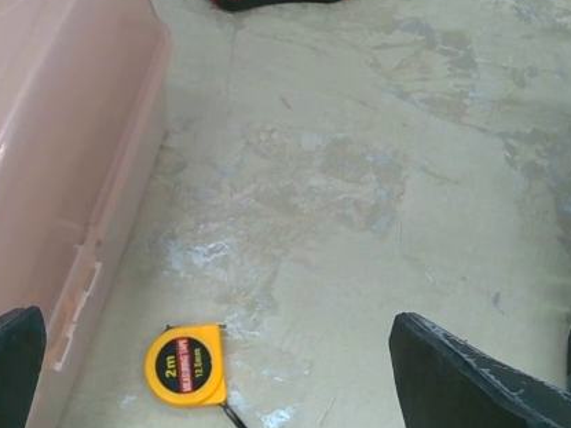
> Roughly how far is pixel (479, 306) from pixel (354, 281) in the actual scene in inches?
Somewhere around 3.8 in.
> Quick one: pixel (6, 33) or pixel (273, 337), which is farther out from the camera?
Farther: pixel (273, 337)
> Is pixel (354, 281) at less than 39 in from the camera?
Yes
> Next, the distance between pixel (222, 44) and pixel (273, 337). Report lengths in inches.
Close to 10.9 in.
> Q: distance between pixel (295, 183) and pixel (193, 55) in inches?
Just about 6.3 in.
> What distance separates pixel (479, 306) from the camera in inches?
18.3 in from the camera.
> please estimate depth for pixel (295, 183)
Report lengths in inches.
Maybe 19.6 in.
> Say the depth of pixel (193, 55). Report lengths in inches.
I'd say 21.4 in.
